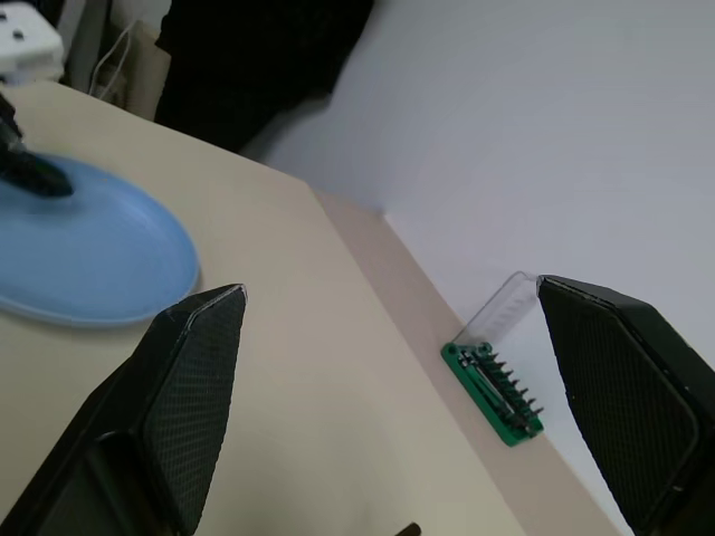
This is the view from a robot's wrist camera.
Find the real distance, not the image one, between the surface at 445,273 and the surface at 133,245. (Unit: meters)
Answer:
0.529 meters
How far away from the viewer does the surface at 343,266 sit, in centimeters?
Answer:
63.3 centimeters
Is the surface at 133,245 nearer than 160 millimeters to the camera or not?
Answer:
No
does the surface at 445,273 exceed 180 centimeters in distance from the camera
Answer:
No
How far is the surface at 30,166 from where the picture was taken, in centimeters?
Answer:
33.3 centimeters
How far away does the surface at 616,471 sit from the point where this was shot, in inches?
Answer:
2.9 inches
